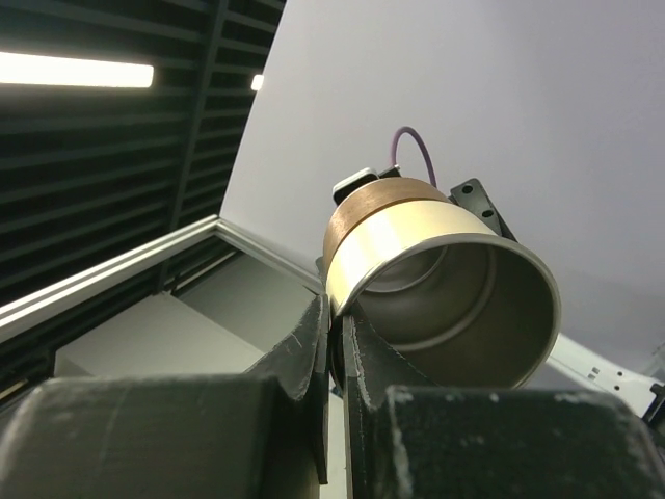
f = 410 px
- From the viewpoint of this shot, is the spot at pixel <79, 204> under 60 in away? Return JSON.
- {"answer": false}
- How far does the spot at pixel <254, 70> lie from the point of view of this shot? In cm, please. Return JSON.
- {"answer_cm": 300.6}
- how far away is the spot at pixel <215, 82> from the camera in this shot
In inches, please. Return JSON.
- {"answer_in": 107.7}
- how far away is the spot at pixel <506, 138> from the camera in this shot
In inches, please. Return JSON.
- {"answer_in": 27.6}
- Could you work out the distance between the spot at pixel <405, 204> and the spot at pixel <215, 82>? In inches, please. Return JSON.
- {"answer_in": 116.6}
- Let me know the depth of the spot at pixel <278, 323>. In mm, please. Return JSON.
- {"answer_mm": 3502}
